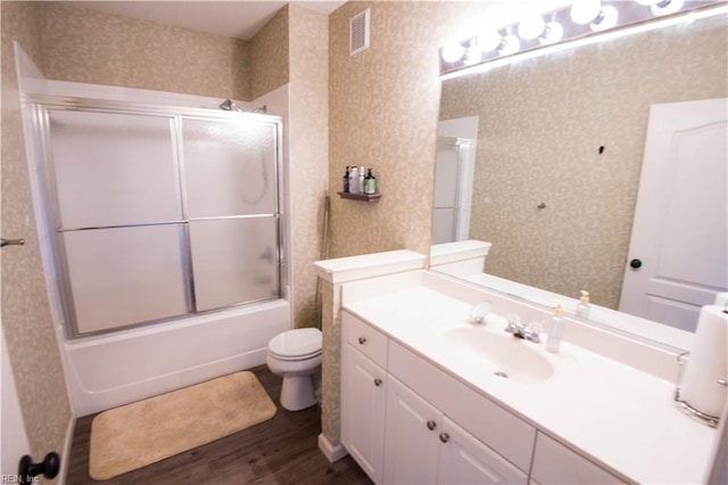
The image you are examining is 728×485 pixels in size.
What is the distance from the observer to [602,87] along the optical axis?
1.17 meters

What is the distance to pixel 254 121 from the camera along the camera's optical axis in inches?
95.0

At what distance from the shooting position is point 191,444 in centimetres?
184

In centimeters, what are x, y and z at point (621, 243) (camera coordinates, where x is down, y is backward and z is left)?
(0, -116, -90)

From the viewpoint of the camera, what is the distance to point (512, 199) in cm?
149

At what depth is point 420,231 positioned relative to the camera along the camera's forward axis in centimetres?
189

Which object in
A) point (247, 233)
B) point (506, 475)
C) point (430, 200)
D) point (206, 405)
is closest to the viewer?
point (506, 475)

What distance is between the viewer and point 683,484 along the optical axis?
0.69 metres

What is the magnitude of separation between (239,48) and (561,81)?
2735 mm

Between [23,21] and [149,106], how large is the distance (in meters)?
0.68

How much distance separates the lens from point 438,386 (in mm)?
1133

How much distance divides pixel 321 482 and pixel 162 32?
3308mm

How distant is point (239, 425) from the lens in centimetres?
198

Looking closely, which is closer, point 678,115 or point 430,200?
point 678,115

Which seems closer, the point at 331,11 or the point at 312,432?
the point at 312,432

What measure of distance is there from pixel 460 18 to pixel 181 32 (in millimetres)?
2334

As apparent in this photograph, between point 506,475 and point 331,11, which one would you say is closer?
point 506,475

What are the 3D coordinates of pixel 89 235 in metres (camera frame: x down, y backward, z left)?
(-0.05, -2.03, 1.67)

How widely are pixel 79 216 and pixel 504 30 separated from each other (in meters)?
2.48

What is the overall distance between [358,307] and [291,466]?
3.04 ft

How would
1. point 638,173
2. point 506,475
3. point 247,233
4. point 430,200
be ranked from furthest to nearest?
point 247,233
point 430,200
point 638,173
point 506,475

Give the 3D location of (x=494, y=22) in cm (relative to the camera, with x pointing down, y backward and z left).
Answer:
(-95, -144, -56)

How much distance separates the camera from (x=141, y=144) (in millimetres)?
2123
